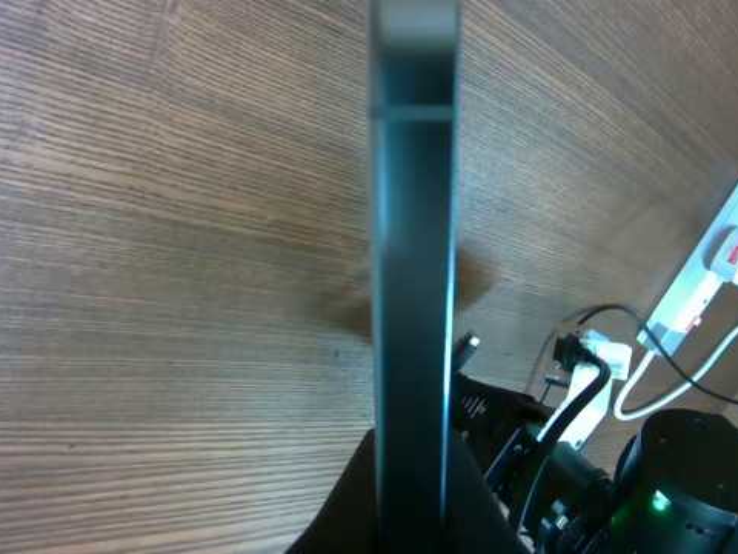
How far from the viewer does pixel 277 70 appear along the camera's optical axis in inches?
9.04

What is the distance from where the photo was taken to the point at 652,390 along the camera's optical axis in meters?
0.59

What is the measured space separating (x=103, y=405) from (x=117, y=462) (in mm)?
44

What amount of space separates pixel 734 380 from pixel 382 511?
87.4cm

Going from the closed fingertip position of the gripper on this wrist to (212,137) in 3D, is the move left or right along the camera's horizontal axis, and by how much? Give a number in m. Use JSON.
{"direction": "left", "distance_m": 0.078}

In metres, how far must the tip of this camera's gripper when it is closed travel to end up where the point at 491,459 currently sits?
0.21

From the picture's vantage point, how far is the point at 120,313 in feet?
0.83

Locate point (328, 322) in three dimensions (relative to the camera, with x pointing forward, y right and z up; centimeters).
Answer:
(31.3, -2.4, -2.8)

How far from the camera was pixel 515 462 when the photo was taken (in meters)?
0.28

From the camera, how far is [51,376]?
0.26 metres

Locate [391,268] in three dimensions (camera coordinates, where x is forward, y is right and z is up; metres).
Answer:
(0.053, 0.002, 0.001)

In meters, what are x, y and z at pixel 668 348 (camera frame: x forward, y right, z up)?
(0.511, 0.325, -0.078)

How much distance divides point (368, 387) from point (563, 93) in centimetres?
23.7

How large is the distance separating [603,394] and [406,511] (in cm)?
32.2

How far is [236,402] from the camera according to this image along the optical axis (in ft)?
1.02

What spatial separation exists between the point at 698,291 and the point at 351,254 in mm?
387

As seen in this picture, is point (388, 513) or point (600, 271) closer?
point (388, 513)

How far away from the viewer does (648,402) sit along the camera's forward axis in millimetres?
602

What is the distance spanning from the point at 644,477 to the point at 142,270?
0.25 metres

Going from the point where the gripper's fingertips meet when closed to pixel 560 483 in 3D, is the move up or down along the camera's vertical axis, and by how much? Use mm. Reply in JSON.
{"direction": "down", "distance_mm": 83}

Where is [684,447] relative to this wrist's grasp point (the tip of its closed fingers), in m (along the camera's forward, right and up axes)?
(0.115, 0.134, -0.042)

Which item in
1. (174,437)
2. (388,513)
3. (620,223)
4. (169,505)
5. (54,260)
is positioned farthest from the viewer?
(620,223)

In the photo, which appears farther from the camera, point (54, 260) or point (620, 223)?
point (620, 223)

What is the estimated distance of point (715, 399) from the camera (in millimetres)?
720

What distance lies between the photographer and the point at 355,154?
0.874ft

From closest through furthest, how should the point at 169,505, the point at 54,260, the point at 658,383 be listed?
1. the point at 54,260
2. the point at 169,505
3. the point at 658,383

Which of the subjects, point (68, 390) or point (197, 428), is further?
point (197, 428)
